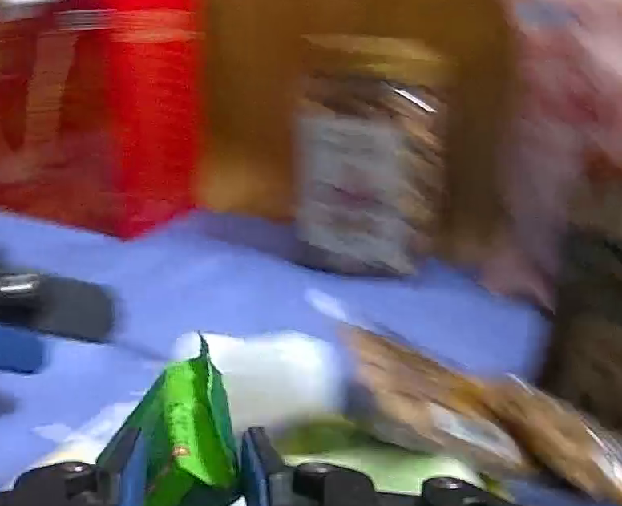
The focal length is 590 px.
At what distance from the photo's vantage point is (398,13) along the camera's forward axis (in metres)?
0.433

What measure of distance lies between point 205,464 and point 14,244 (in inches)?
14.19

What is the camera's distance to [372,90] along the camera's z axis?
1.232 ft

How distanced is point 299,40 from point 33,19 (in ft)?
0.718

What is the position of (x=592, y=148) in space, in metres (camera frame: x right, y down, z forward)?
(0.173, -0.064, 0.333)

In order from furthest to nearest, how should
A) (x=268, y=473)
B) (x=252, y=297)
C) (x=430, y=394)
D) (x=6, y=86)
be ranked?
(x=6, y=86) → (x=252, y=297) → (x=430, y=394) → (x=268, y=473)

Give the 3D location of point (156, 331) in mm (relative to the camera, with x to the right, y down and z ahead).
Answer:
(-83, 42, 313)

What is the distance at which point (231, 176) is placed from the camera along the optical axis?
0.538m

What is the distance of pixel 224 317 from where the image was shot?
333mm

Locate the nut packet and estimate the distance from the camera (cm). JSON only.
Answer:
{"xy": [488, 419], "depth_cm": 21.0}

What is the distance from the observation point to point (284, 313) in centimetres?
34.4

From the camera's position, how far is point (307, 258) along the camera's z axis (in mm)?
424

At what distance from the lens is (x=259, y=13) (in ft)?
1.588

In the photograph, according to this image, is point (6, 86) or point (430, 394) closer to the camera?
point (430, 394)

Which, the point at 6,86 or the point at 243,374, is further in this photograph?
the point at 6,86

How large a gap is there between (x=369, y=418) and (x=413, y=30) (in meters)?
0.330

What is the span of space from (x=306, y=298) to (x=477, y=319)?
0.344ft

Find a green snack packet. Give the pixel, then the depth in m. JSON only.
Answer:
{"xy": [183, 451], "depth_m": 0.121}

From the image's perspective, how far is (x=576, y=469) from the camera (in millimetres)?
190
